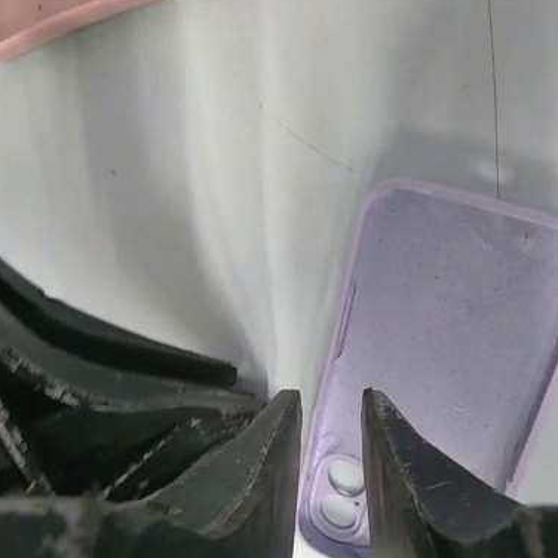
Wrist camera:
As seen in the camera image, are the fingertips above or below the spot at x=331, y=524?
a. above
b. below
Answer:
a
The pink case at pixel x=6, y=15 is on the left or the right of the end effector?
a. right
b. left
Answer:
b
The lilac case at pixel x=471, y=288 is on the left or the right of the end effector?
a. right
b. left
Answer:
a
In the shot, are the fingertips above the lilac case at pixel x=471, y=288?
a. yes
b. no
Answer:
b
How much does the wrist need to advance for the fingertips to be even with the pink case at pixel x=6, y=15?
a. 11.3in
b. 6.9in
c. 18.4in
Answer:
b
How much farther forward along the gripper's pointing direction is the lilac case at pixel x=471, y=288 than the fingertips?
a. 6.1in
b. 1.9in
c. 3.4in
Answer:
b
